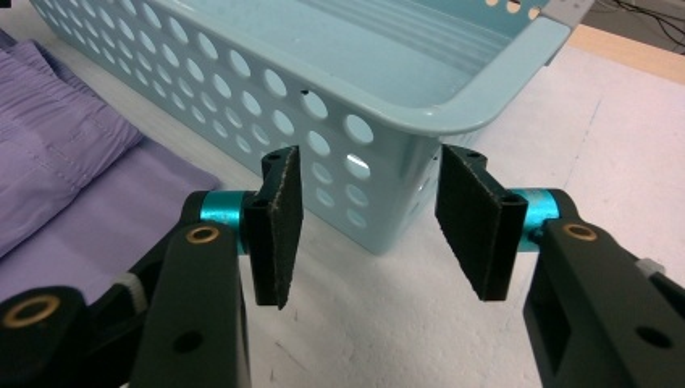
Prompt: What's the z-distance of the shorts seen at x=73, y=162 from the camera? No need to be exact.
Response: The camera is 144 mm from the shorts seen at x=73, y=162.

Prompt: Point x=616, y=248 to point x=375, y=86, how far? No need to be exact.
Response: About 162 mm.

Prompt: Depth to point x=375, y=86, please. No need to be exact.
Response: 207 mm, roughly.

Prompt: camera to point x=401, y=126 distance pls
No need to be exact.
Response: Maybe 77 mm.

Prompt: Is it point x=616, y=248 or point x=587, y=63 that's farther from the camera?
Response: My answer is point x=587, y=63.

